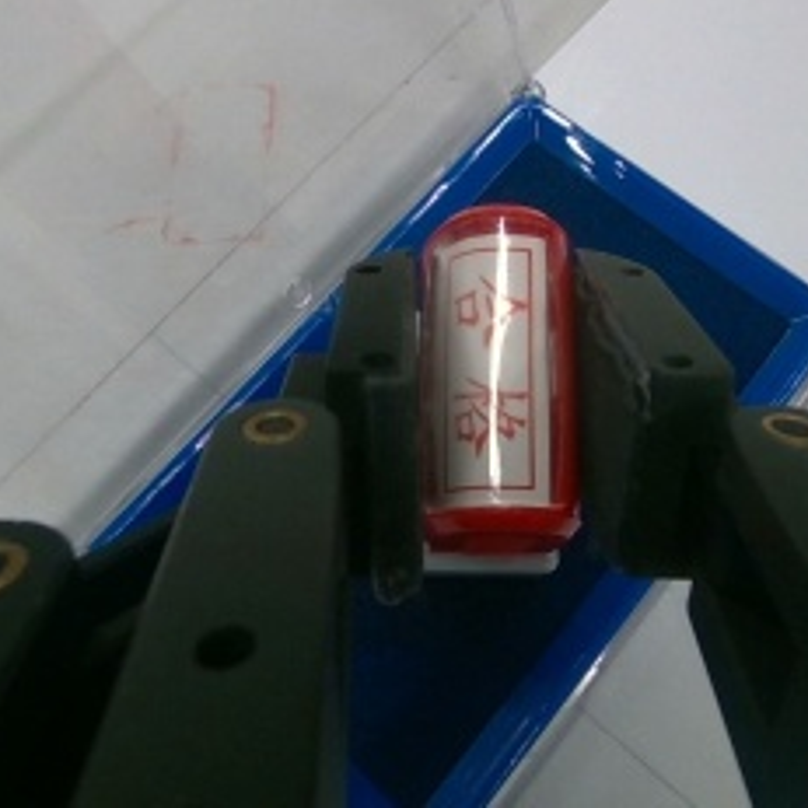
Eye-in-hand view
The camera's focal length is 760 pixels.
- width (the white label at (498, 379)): 15 mm
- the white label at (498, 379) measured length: 37 mm
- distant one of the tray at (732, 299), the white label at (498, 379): the tray
